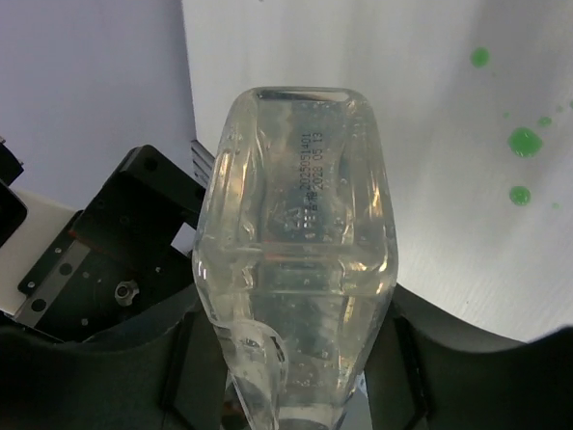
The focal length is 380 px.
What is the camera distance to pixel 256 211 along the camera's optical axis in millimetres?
80

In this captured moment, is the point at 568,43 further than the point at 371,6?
No

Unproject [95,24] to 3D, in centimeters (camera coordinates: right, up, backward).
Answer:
(-27.8, 27.7, -55.2)

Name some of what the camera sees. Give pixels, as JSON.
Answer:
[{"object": "clear bottle", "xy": [301, 228]}]

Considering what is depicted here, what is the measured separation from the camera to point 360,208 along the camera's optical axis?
0.258 feet

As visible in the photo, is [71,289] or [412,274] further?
[412,274]

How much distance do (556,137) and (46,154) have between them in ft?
2.210

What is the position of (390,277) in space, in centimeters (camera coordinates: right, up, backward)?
(2.0, -1.2, -7.3)

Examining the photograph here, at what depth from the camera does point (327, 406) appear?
112 mm

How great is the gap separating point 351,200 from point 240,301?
0.031 m

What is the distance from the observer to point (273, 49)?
1.354 feet

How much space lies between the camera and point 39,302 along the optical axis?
0.183m

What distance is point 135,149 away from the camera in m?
0.220

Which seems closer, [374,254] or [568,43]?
[374,254]

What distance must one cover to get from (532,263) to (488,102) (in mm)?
111

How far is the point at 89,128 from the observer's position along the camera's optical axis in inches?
24.71

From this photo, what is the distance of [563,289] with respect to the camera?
23.4 centimetres

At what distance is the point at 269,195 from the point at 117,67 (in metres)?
0.626
